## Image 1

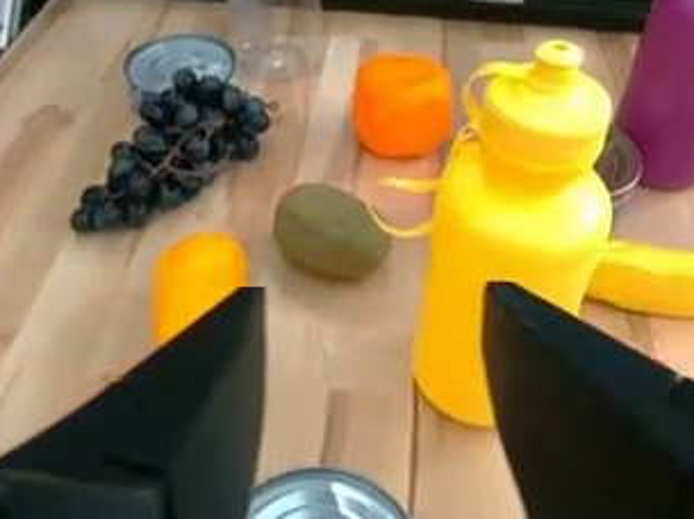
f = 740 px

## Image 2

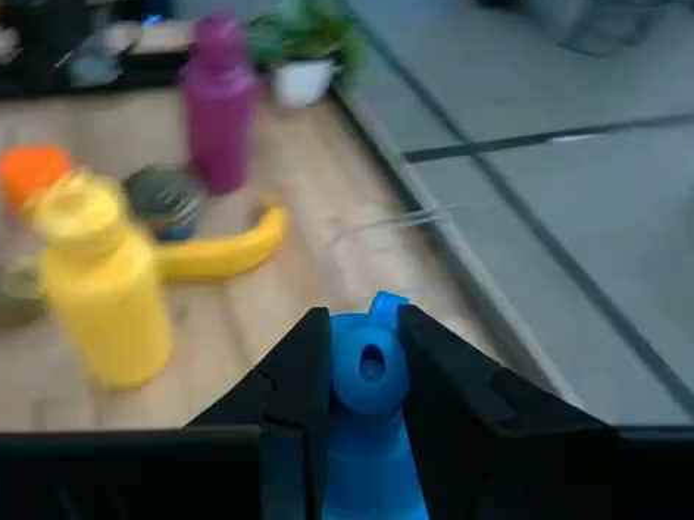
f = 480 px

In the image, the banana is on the left.
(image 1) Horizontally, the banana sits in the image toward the right.
